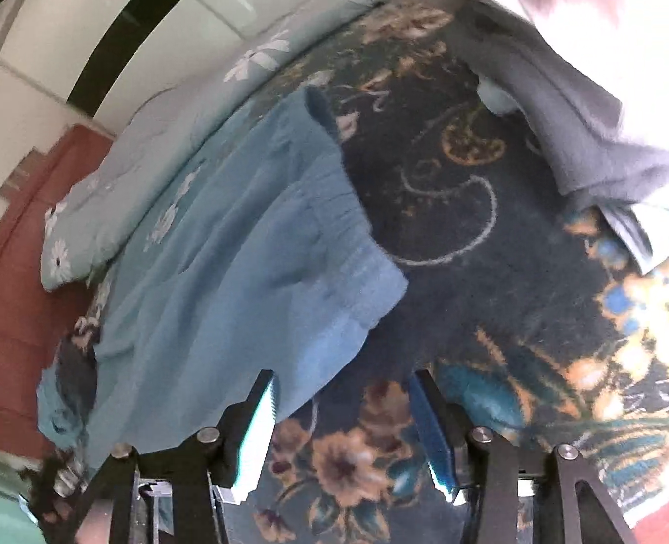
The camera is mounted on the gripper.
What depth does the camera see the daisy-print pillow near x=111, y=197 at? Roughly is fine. About 829 mm
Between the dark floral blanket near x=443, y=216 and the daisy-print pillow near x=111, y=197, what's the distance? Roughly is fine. About 1101 mm
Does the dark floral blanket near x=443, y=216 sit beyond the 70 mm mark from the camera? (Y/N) Y
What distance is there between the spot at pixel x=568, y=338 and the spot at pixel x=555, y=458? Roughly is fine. About 51 mm
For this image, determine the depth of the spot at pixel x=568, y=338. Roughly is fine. About 88 mm
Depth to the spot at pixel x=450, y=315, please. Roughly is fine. About 122 mm
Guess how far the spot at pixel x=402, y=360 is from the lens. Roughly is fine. About 127 mm
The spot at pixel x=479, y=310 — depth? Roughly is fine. About 115 mm
